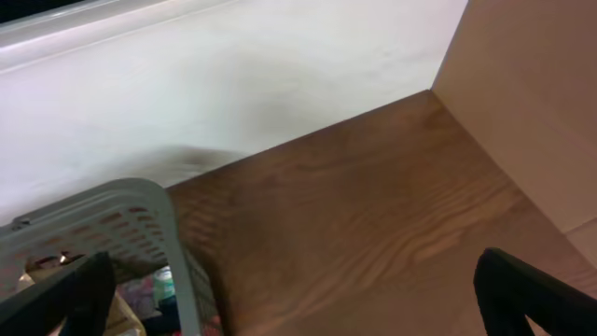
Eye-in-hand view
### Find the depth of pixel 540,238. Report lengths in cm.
55.1

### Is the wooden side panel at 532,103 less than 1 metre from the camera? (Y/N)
Y

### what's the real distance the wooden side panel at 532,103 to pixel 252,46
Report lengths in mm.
474

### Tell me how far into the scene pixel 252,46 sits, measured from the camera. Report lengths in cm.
47.0

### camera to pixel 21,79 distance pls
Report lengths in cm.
38.0

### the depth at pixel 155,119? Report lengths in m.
0.515

